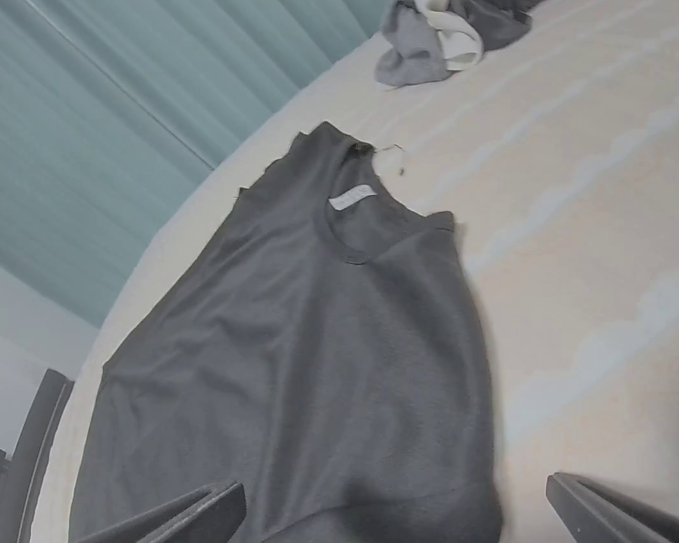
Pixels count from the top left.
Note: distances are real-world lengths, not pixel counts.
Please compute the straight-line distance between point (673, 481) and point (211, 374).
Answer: 11.1 inches
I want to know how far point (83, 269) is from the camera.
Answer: 78.3 inches
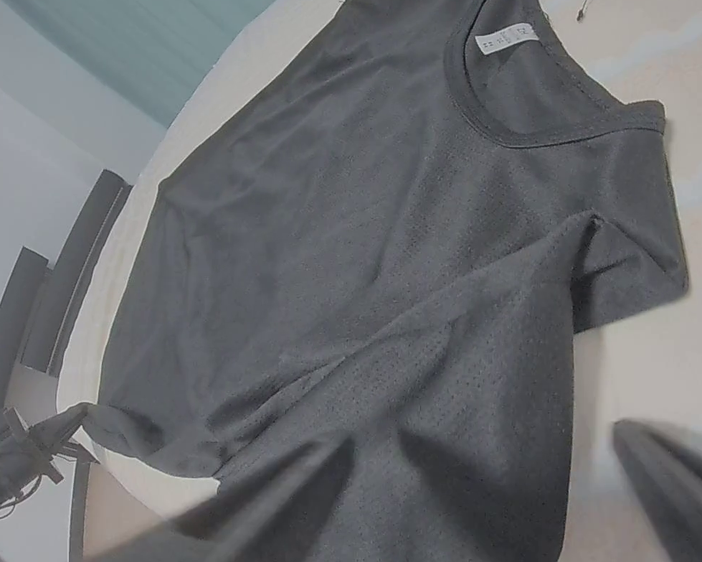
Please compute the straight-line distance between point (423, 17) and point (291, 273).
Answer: 8.5 inches
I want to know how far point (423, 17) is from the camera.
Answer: 9.6 inches
